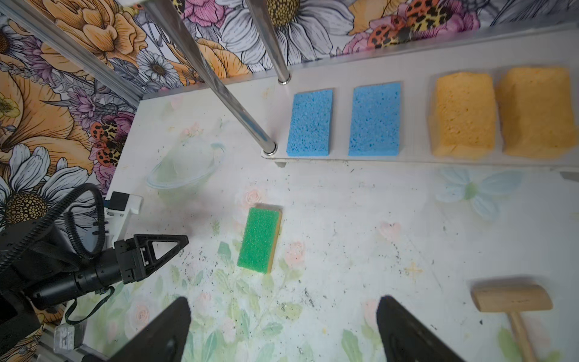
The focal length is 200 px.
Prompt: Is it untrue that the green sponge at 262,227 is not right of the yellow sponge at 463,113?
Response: No

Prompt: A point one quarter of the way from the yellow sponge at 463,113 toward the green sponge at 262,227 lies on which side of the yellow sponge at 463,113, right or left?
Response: Left

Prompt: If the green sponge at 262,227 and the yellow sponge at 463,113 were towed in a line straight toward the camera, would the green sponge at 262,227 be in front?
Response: No

